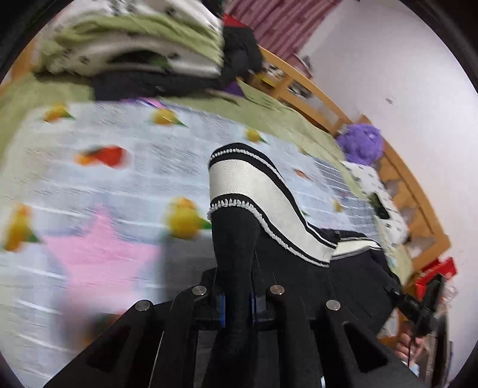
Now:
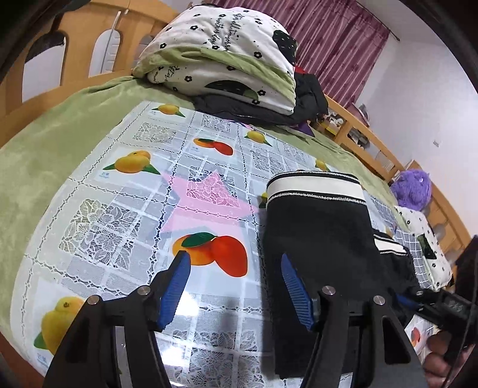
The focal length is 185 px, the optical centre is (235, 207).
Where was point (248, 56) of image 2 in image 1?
[157, 15]
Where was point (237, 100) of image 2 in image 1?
[143, 73]
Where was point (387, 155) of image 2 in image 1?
[332, 108]
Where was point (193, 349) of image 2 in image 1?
out of view
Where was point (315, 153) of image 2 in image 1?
[245, 119]
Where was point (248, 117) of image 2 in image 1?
[158, 90]
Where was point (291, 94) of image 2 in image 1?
[213, 52]
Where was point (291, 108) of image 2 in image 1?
[214, 68]
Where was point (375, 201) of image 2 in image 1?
[319, 165]
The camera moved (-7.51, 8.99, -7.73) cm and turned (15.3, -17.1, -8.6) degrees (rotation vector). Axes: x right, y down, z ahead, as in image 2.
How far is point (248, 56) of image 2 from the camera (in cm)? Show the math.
In image 1: (157, 15)
Lens distortion: too large to triangulate
Depth ≈ 44.4 cm
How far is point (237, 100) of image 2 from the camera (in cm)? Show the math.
In image 1: (143, 73)
Lens distortion: too large to triangulate
Depth ≈ 53.2 cm
